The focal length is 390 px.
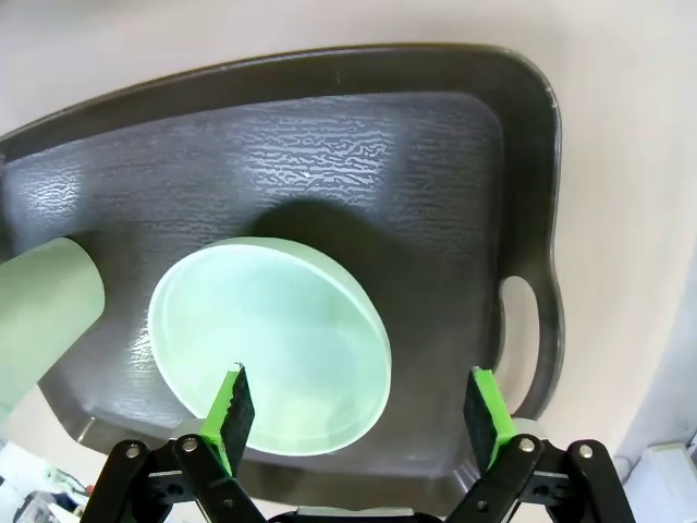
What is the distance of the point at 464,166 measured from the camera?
17.1cm

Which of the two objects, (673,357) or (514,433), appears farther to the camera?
(673,357)

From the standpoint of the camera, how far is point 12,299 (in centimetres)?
15.8

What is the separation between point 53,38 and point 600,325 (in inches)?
14.94

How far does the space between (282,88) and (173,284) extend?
0.099m

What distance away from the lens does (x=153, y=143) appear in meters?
0.187

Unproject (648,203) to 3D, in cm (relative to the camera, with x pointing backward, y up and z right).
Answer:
(-16.2, 3.4, 15.5)

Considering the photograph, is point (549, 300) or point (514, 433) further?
point (549, 300)

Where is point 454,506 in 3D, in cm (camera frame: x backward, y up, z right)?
(-24.2, -17.0, 7.5)

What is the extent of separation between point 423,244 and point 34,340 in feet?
0.708

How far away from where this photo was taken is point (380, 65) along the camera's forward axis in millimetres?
144

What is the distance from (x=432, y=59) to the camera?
0.448 ft

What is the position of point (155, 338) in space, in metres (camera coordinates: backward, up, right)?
(-0.170, -0.033, -0.092)

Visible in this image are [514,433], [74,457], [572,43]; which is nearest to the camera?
[514,433]

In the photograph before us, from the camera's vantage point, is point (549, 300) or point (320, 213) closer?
point (549, 300)

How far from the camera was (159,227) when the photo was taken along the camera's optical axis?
205mm

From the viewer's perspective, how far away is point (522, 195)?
0.162 m

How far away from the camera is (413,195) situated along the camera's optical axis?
18.0 cm

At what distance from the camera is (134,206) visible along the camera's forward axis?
8.00 inches

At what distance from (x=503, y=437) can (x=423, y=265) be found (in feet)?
0.355

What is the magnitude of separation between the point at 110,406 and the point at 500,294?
31.9 cm

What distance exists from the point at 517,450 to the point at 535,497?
1.7 cm

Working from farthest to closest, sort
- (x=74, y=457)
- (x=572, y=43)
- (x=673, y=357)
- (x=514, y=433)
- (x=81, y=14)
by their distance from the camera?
(x=673, y=357) > (x=74, y=457) > (x=81, y=14) > (x=572, y=43) > (x=514, y=433)
